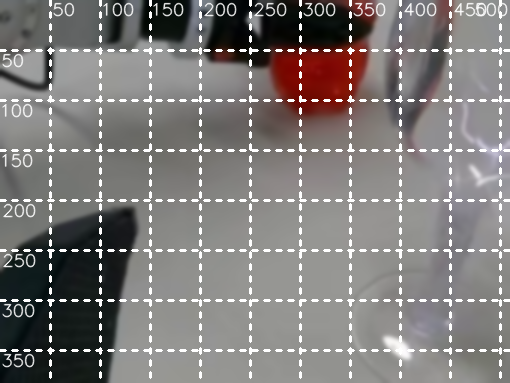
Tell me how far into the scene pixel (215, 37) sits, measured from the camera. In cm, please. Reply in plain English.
34.5 centimeters, roughly.
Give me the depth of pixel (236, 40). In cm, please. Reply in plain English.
Looks like 35.1 centimeters.
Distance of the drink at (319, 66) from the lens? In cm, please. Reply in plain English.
About 38.2 centimeters from the camera.
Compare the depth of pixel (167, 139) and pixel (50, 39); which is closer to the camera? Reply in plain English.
That's pixel (50, 39).
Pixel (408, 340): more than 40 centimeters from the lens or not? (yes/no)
no
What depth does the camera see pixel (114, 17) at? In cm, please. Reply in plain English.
Its depth is about 32.1 centimeters.
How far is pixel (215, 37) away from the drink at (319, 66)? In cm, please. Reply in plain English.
Estimated: 7.6 centimeters.
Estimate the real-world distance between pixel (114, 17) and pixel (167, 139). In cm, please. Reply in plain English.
Close to 9.1 centimeters.
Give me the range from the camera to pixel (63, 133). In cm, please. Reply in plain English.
I'd estimate 38.8 centimeters.
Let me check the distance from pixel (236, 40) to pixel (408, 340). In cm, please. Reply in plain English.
~19.7 centimeters
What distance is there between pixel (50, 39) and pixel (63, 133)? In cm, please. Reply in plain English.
My estimate is 9.2 centimeters.
